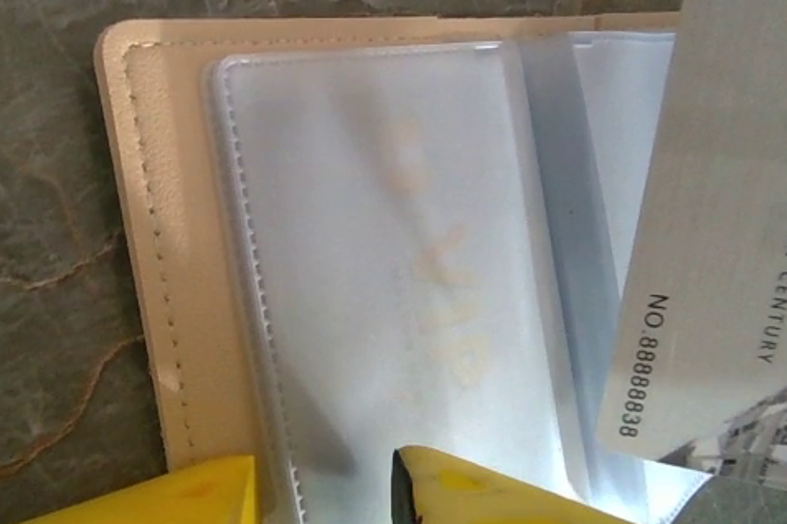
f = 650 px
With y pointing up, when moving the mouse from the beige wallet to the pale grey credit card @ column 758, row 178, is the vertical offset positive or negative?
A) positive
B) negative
A
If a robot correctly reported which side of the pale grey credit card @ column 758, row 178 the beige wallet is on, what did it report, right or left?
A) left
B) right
A
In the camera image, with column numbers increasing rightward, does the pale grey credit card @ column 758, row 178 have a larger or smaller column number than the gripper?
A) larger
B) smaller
A
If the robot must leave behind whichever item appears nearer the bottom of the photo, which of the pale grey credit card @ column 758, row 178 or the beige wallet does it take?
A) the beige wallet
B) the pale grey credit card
B
